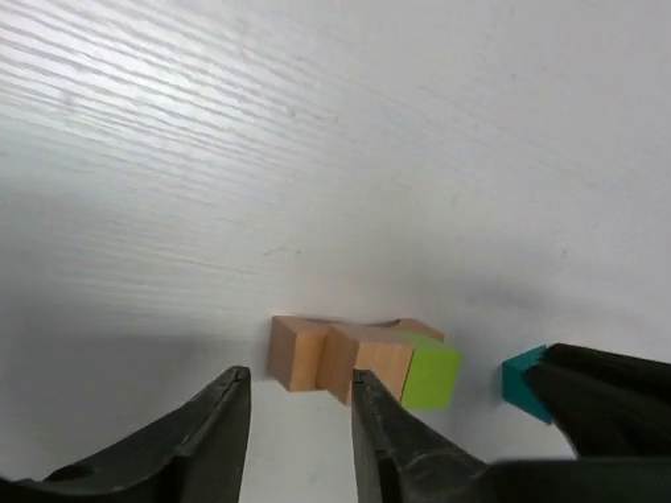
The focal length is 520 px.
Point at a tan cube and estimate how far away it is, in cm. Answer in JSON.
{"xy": [378, 350], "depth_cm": 18.4}
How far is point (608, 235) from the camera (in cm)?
29.8
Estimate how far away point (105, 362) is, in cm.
19.1
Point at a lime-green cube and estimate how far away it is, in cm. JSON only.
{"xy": [435, 366], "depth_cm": 19.9}
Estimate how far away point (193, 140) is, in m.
0.182
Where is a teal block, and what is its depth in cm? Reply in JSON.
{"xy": [510, 372], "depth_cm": 28.7}
